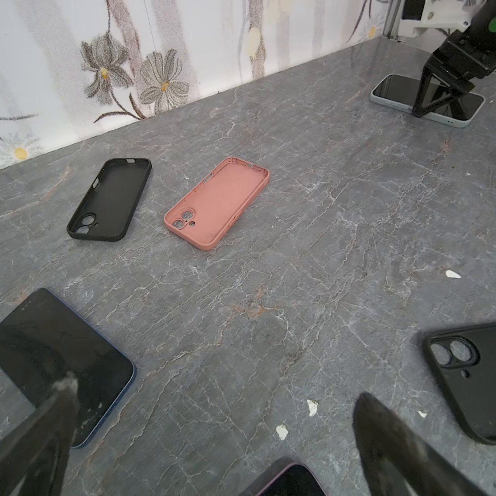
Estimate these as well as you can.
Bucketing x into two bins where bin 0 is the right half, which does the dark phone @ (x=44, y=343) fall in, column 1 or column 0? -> Column 1
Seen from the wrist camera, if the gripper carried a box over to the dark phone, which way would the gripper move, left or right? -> Left
